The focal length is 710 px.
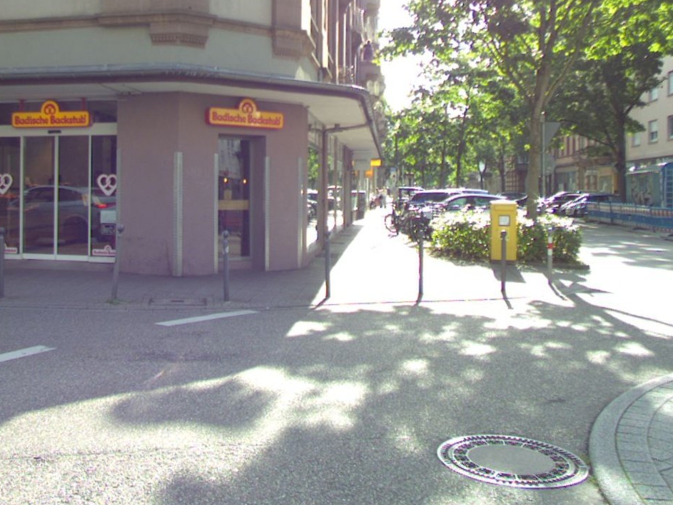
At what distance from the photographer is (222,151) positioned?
1156cm

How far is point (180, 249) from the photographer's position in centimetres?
1147

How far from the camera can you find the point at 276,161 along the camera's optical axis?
496 inches

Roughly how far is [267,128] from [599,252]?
12.1 m

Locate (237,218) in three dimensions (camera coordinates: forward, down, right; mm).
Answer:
(13161, -621, -1871)

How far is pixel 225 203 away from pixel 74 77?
11.6ft

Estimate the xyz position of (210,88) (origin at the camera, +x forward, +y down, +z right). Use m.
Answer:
(10.85, -2.49, -1.98)

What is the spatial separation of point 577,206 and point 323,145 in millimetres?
36285

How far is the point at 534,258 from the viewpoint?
53.6 ft

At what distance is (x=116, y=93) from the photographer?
1124 cm

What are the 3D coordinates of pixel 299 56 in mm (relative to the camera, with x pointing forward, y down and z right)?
(12913, -3498, -689)

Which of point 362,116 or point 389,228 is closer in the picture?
point 362,116

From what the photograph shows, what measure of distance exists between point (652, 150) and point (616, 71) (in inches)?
719

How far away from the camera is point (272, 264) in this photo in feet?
41.5

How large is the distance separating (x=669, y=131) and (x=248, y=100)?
1823 inches

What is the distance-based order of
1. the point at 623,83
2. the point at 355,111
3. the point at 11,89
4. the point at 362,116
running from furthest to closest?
the point at 623,83
the point at 362,116
the point at 355,111
the point at 11,89

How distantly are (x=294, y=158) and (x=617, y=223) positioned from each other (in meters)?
29.1

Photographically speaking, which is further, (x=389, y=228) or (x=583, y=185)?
(x=583, y=185)

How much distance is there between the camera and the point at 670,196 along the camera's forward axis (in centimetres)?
3790

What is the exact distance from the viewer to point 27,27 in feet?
37.4

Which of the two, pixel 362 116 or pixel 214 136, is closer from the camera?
pixel 214 136

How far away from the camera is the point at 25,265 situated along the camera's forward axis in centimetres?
1220

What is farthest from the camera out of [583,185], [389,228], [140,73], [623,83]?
[583,185]
